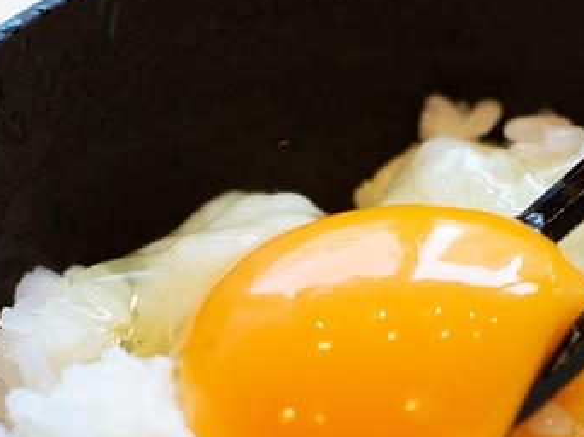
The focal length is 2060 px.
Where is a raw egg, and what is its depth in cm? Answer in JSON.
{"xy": [376, 359], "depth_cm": 19.2}
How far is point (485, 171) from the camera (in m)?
0.213
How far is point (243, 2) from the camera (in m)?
0.213
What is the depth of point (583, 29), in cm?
21.4
